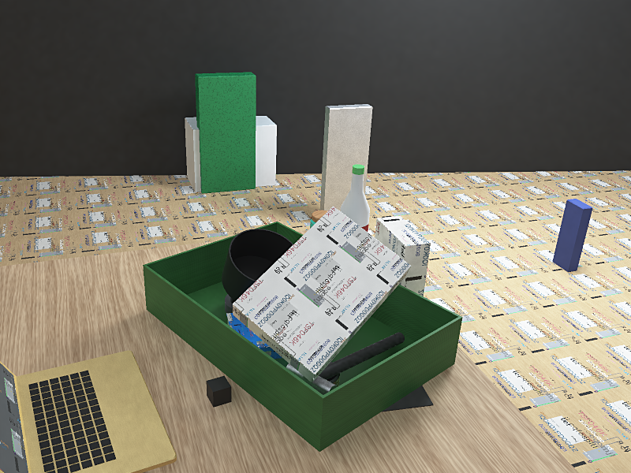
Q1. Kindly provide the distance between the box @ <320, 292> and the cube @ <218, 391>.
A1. My estimate is 0.27 m.

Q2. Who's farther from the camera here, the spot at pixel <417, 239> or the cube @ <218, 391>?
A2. My answer is the spot at pixel <417, 239>.

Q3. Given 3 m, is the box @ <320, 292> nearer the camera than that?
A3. yep

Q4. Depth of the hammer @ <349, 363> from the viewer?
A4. About 1.28 m.

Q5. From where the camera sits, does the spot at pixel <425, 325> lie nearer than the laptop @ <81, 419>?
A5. nope

